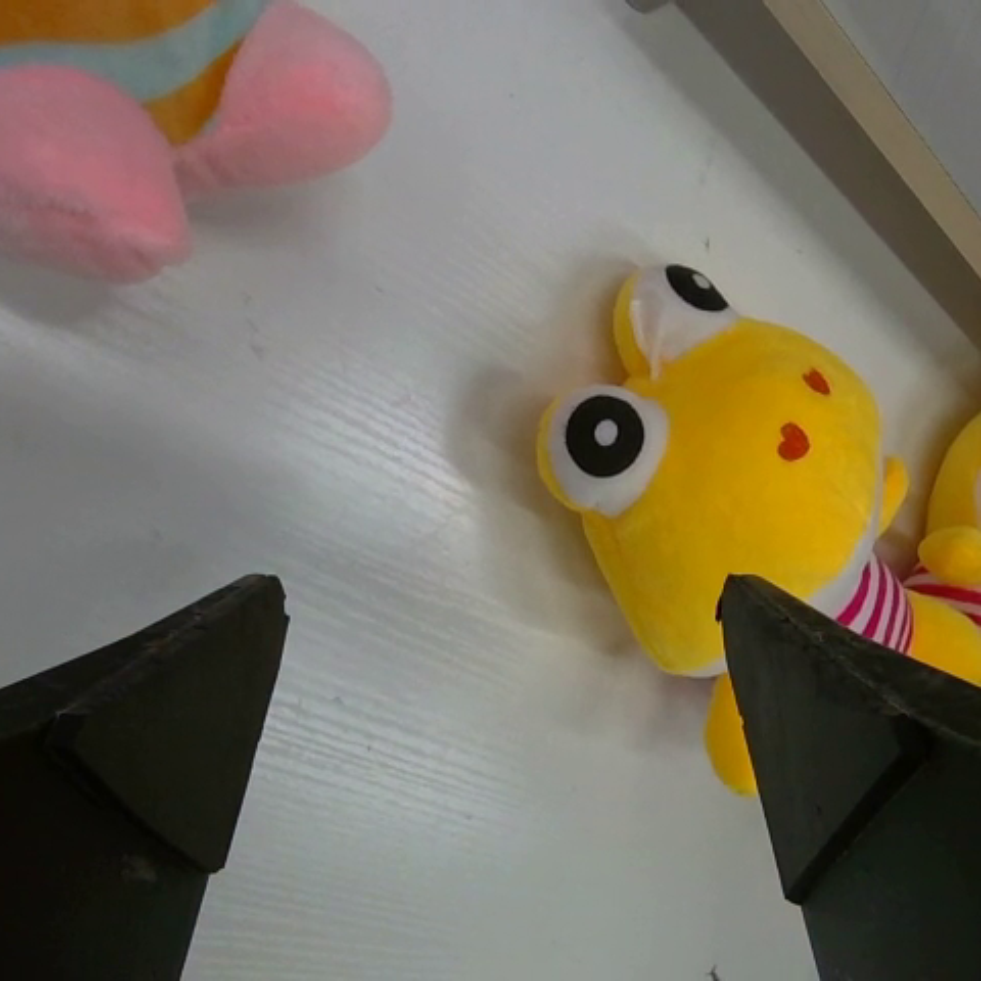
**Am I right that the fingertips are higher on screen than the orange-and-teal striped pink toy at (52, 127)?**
No.

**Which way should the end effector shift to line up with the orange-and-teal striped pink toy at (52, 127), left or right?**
For the orange-and-teal striped pink toy at (52, 127), it's left.

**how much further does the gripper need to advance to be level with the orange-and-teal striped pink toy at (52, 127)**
4.0 cm from the fingertips.

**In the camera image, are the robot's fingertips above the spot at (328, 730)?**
Yes.

